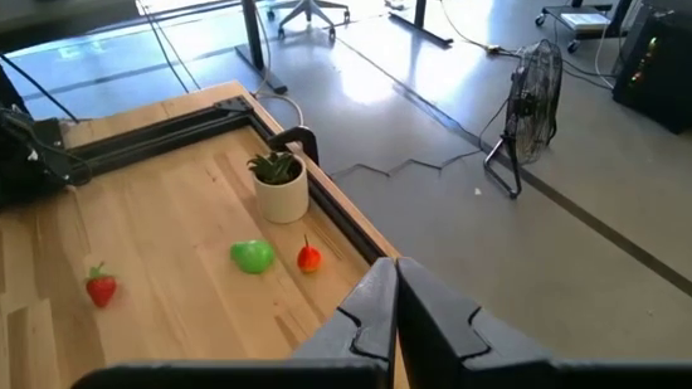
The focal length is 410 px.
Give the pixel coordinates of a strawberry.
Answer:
[100, 285]

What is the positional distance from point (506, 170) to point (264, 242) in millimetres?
1741

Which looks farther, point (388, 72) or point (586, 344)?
point (388, 72)

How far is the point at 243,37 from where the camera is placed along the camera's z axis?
128.15 inches

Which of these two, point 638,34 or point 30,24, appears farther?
point 638,34

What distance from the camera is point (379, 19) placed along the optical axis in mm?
3550

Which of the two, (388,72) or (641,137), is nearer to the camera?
(641,137)

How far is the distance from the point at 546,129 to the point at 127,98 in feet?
8.041

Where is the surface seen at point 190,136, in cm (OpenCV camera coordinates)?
(-28.1, -10.5, 74.9)

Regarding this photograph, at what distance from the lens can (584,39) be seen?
3088 mm

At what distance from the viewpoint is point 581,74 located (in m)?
2.773

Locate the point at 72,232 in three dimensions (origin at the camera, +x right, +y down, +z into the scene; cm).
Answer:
(-39.6, 5.5, 59.7)

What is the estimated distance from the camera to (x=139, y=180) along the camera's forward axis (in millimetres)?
679

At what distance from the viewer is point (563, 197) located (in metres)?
1.885

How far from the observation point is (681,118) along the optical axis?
87.63 inches

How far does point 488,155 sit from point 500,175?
126mm

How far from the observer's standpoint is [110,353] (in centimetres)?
45.9

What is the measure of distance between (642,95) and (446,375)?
117.26 inches
